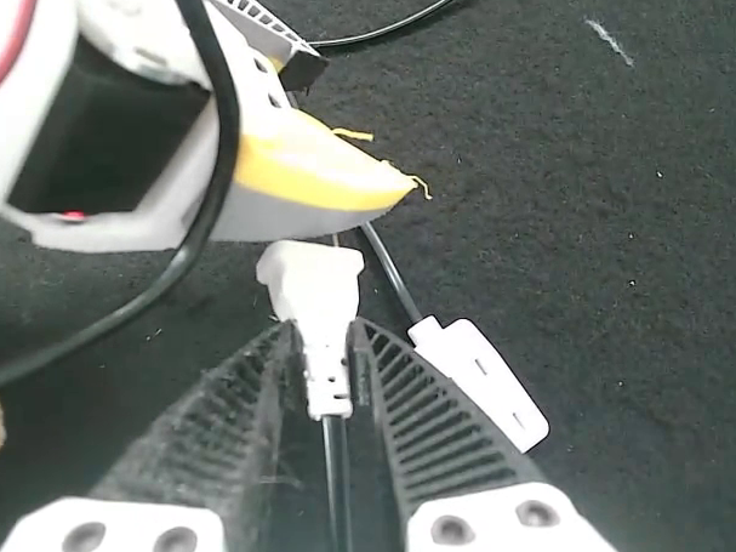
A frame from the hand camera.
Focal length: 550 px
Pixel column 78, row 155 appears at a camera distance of 8.5 cm.
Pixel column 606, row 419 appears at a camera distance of 21.2 cm.
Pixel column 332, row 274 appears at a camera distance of 13.4 cm.
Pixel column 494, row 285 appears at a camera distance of 22.4 cm.
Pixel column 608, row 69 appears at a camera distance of 27.9 cm.
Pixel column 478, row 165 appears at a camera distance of 24.4 cm.
